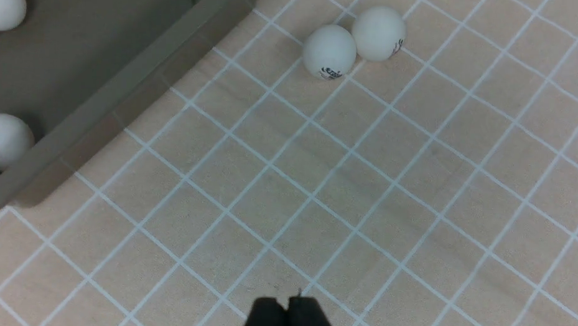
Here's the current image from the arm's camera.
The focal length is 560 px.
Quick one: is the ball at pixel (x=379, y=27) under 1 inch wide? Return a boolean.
false
